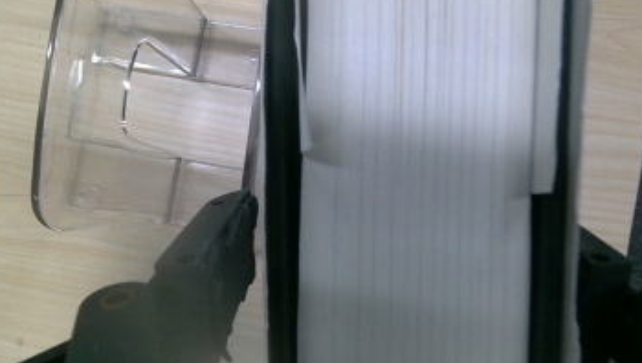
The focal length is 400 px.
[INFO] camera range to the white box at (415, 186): 64 mm
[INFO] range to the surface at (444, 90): 62 mm
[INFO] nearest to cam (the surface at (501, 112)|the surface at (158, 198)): The surface at (501, 112)
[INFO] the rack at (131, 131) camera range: 282 mm
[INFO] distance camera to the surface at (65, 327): 280 mm
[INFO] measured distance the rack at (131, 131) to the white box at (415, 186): 266 mm
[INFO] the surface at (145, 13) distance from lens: 284 mm
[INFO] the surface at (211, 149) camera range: 277 mm
